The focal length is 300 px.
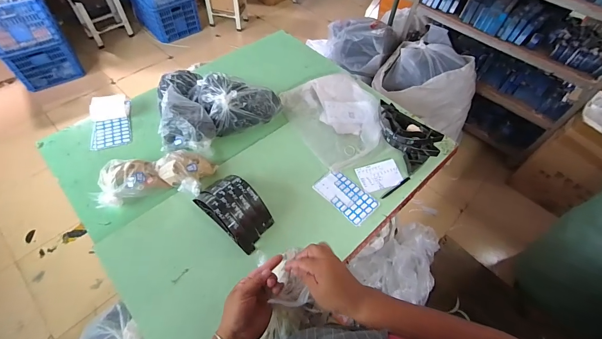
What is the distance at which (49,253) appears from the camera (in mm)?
1534

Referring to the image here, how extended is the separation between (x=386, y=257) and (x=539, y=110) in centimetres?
142.3

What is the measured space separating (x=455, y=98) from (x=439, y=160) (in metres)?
0.862

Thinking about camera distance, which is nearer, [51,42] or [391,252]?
[391,252]

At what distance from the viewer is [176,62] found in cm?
259.2

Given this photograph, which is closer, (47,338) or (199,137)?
(199,137)

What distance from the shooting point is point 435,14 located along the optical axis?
1847 mm

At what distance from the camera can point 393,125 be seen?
112.9cm

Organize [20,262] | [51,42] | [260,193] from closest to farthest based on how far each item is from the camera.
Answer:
[260,193] → [20,262] → [51,42]

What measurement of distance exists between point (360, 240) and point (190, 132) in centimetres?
66.1

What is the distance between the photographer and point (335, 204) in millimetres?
985

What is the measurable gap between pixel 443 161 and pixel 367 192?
359 mm

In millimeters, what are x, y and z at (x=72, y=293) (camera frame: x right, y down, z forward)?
(-1095, 594, 1438)

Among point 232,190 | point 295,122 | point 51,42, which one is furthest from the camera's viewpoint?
point 51,42

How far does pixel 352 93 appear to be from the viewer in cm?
127.7

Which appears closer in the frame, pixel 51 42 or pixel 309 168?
pixel 309 168

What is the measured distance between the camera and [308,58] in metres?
1.505

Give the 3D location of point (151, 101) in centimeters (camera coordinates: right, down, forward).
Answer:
(-60.6, -27.2, 121.5)

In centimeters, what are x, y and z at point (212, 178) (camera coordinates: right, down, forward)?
(-30.3, 3.0, 102.3)

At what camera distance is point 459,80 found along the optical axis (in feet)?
5.650

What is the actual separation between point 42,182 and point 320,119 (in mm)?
1723

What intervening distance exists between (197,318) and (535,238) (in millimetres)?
1572

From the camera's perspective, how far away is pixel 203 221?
2.999 feet
